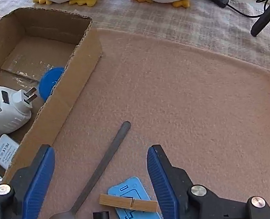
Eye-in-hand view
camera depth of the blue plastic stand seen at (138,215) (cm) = 19.5
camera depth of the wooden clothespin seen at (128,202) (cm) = 19.2
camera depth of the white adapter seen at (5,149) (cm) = 20.7
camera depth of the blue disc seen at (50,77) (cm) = 25.2
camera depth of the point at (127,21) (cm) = 31.7
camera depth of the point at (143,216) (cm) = 19.4
